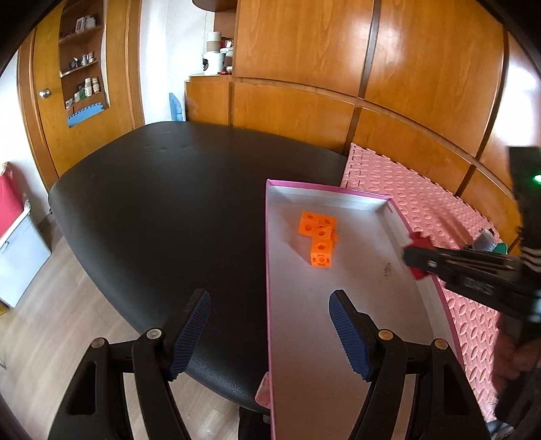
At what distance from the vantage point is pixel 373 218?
270mm

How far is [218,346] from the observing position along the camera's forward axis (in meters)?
0.169

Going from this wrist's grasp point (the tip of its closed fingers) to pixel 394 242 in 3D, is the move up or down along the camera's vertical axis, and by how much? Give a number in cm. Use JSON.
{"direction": "up", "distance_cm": 2.6}

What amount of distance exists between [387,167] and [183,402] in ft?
2.990

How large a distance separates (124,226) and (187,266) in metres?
0.147

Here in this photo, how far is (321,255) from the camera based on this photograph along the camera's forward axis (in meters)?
0.191

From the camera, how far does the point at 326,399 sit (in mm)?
118

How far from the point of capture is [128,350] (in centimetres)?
6.2

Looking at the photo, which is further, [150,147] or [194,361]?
[150,147]

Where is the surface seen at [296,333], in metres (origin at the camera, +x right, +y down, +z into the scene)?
(0.022, 0.079, 0.156)

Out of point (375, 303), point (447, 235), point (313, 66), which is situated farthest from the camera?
point (313, 66)

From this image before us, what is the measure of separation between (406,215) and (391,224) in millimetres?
76

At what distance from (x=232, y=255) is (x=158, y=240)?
109 millimetres

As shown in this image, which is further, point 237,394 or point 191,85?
point 191,85

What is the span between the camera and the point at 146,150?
462 mm

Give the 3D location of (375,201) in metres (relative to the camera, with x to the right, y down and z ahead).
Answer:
(0.153, -0.051, 0.270)

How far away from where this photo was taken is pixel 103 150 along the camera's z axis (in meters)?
0.488

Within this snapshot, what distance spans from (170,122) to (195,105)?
0.115m

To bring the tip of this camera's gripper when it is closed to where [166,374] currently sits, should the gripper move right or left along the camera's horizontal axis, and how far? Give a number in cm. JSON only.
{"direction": "left", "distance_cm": 3.6}

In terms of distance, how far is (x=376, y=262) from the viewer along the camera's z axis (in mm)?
216

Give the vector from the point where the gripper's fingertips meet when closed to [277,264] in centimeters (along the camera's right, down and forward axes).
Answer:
(0.8, -0.7, 7.0)

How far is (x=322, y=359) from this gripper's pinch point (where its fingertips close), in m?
0.077

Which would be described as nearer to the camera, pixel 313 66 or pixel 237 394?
pixel 237 394

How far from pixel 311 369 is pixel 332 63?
23.59 inches

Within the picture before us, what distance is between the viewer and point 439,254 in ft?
0.413

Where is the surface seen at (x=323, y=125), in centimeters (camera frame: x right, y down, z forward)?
(14.8, -30.5, 50.0)

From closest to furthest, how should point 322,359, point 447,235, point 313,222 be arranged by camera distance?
1. point 322,359
2. point 313,222
3. point 447,235
